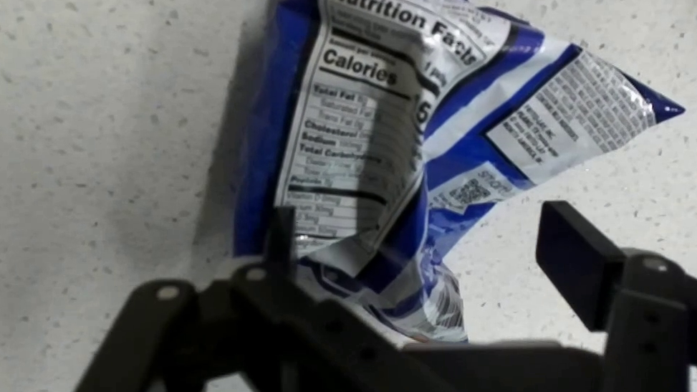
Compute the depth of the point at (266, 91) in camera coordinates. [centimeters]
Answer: 15.4
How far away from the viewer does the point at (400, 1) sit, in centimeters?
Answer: 13.0
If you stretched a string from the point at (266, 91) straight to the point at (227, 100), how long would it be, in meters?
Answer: 0.034
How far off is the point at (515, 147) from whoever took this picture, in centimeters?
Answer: 15.9
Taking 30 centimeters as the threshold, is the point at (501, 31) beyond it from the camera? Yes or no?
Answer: no
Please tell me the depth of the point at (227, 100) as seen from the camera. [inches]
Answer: 7.2
